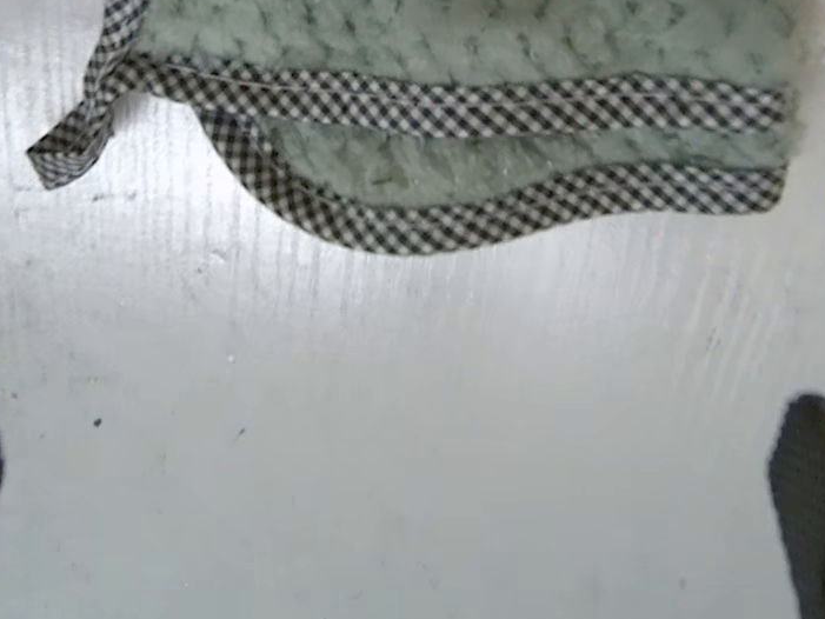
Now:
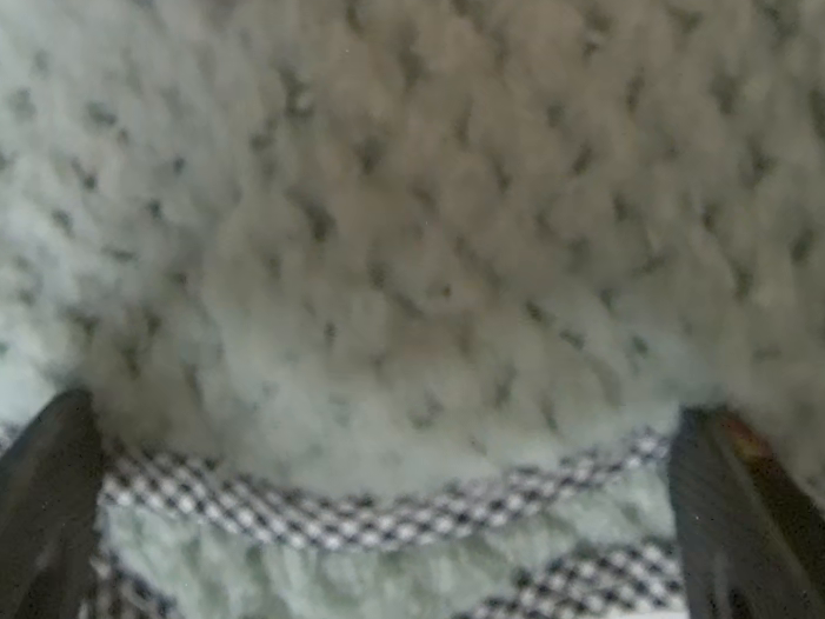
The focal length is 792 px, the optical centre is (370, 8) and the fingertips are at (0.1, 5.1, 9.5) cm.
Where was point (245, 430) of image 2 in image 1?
[380, 43]
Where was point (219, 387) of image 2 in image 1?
[360, 24]
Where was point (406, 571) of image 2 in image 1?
[482, 152]
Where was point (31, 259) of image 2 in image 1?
out of view
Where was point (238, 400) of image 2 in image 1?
[378, 22]
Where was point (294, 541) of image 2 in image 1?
[411, 130]
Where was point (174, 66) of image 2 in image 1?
out of view
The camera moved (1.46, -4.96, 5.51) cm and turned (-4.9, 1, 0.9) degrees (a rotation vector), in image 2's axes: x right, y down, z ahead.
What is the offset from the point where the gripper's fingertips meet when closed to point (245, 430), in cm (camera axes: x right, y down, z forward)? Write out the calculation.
In image 1: (380, 43)
Lens distortion: small
With the camera's turn undone = (380, 43) rotated by (4.9, -1, -0.9) degrees = (366, -25)
Shift in y = -25 - 430 = -455 px
Pixels from centre = -25 - 8 = -33 px
Depth = (focal length * move down - pixels from centre * move ahead) / shift = (792 * (-4.96) - (-33) * 5.51) / (-455) = (-3928.32 - (-181.83)) / (-455) = -3746.49 / (-455) = 8.2 cm
Right of the camera: about -1.3 cm
Down from the camera: about 4.1 cm
Offset = (right, down, depth) - fingertips = (-1.3, 4.1, 8.2) - (0.1, 5.1, 9.5) = (-1.4, -1.0, -1.3) cm
Between the fingers? maybe
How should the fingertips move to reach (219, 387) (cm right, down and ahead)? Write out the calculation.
In image 1: (360, 24)
Lens distortion: small
With the camera's turn undone = (360, 24) rotated by (4.9, -1, -0.9) degrees = (346, -44)
Shift in y = -44 - 387 = -431 px
Pixels from centre = -44 - 8 = -52 px
Depth = (focal length * move down - pixels from centre * move ahead) / shift = (792 * (-4.96) - (-52) * 5.51) / (-431) = (-3928.32 - (-286.52)) / (-431) = -3641.8 / (-431) = 8.4 cm
Right of the camera: about -1.6 cm
Down from the camera: about 3.8 cm
Offset = (right, down, depth) - fingertips = (-1.6, 3.8, 8.4) - (0.1, 5.1, 9.5) = (-1.7, -1.3, -1.1) cm
Between the fingers? maybe
